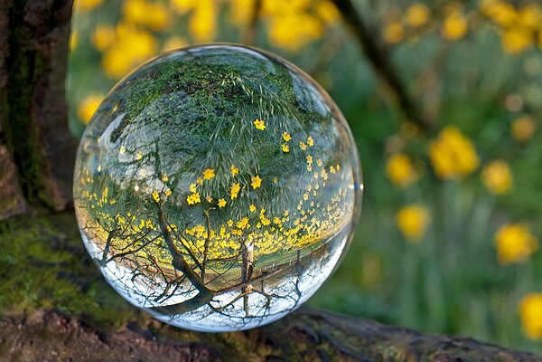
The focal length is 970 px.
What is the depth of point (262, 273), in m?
0.272
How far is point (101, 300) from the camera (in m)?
0.293
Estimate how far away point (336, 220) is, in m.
0.278
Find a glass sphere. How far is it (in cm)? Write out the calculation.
Position in the image: (218, 188)
Edges: (112, 286), (321, 88)
Apparent size = sqrt((321 - 112)^2 + (286 - 88)^2) = 288 px
Actual size ≈ 8.0 cm
Depth = focal length * actual size / apparent size = 970 * 8.0 / 288 = 26.9 cm
